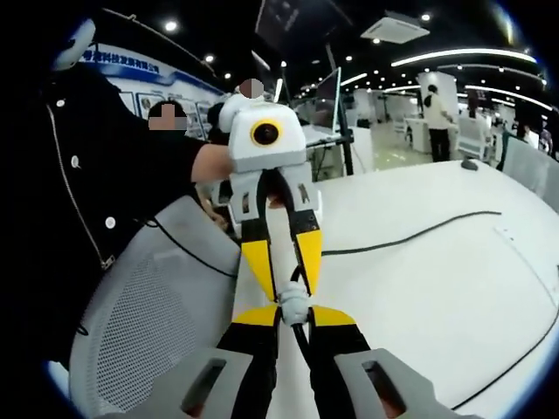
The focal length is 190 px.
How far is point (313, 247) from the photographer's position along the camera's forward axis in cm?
16.6

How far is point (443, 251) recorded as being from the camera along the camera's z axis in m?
0.24

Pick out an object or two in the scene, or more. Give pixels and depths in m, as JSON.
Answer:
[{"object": "gland", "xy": [296, 303], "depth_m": 0.110}]

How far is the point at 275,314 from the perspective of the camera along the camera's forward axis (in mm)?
95

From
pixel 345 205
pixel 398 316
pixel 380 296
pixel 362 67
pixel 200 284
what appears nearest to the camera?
pixel 398 316

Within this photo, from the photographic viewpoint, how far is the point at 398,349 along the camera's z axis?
0.466 feet

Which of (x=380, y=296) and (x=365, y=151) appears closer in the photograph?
(x=380, y=296)

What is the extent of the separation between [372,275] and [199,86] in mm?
3967

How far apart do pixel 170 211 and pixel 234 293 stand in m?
0.19

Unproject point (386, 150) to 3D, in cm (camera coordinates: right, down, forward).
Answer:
(224.7, -148.4, 352.9)

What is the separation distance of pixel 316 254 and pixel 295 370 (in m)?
0.14

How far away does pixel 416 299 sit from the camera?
0.19 m

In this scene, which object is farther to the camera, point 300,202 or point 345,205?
point 345,205

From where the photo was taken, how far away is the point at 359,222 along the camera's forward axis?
1.243 feet

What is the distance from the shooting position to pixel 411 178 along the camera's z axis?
513mm

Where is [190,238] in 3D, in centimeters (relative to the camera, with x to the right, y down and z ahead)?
(-16.6, 3.9, 29.0)

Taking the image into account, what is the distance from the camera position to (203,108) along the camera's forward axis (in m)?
2.82

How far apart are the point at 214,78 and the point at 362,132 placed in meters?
3.44
